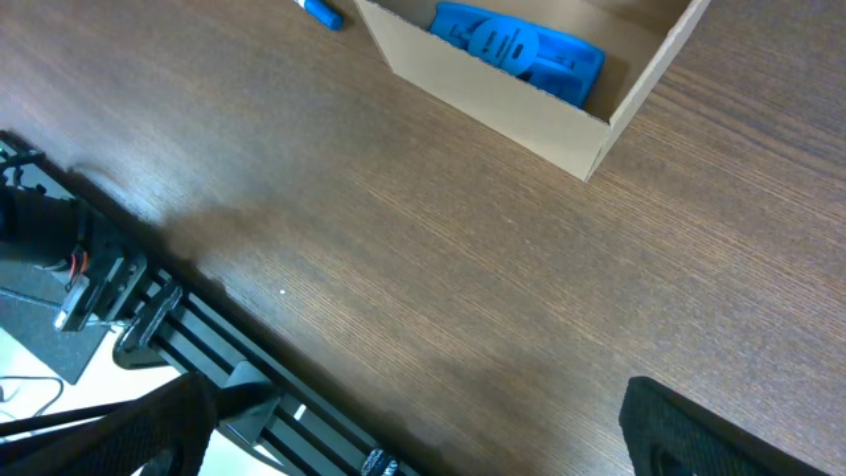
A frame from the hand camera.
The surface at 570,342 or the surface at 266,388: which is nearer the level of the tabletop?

the surface at 570,342

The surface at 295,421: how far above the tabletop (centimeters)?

1.5 cm

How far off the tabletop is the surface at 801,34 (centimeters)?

0.0 cm

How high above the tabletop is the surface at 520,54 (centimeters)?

2.9 cm

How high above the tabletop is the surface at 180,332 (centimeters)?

1.6 cm

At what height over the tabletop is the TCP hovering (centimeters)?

23.5 cm

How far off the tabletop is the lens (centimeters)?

33.2 cm

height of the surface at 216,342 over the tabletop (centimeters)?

1.7 cm

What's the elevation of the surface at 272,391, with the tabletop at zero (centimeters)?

2.0 cm

